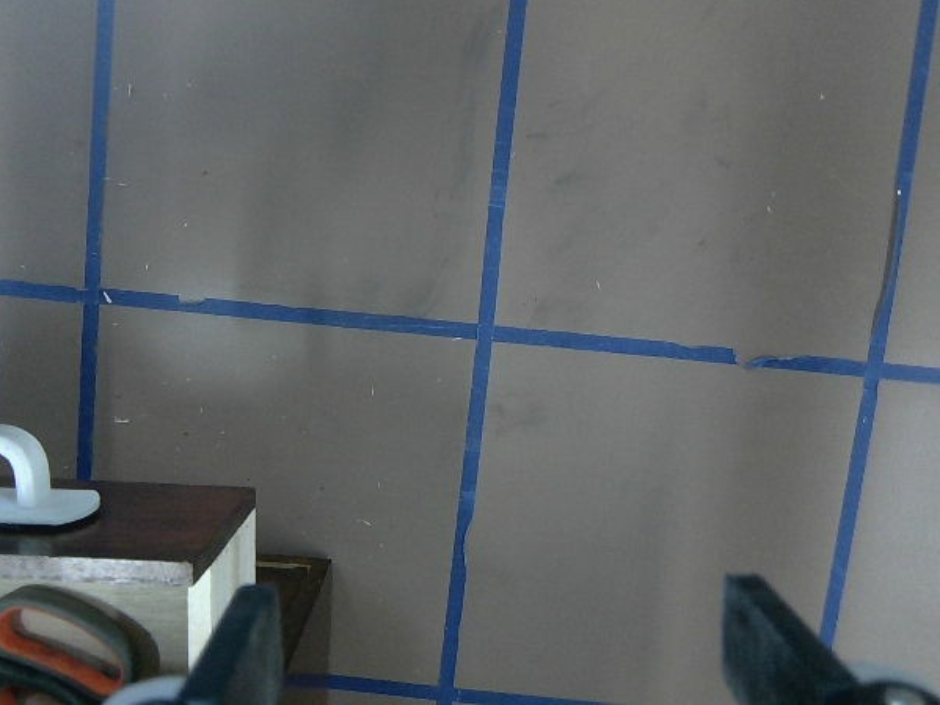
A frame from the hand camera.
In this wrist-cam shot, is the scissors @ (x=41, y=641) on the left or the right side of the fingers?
Should be left.
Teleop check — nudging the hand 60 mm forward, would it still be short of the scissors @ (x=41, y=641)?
Yes.
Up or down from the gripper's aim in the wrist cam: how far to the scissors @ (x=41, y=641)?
Roughly 77 mm down.
